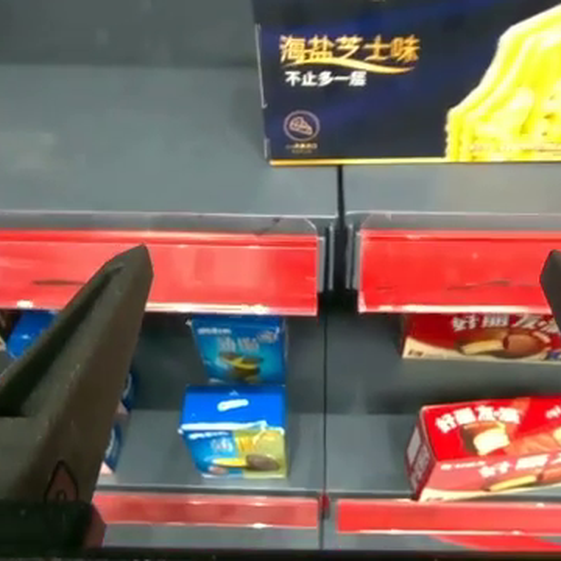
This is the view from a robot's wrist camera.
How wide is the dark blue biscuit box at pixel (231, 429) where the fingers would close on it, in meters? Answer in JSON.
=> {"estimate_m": 0.097}
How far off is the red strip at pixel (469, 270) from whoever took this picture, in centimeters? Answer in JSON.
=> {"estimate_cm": 24.3}
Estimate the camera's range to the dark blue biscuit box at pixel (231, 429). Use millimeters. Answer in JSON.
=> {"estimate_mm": 475}
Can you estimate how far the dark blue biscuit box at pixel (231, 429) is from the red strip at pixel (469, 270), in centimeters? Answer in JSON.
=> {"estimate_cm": 31.2}
